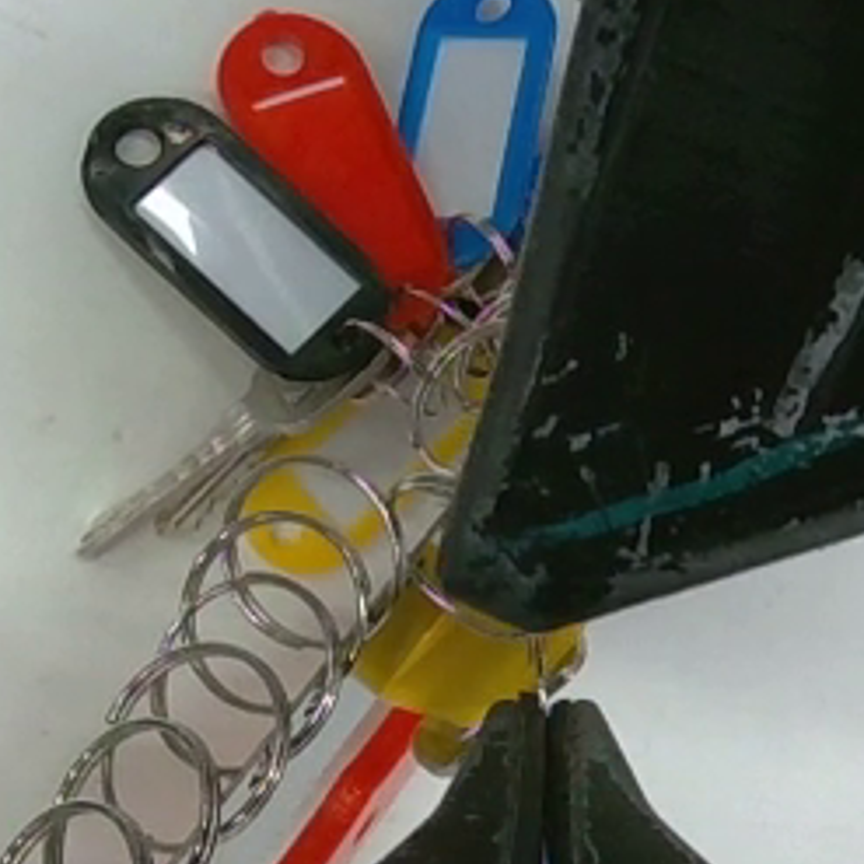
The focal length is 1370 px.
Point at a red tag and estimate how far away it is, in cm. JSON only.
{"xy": [299, 92], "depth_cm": 19.5}
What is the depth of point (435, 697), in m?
0.16
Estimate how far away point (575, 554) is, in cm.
12.2
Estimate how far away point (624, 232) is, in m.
0.10
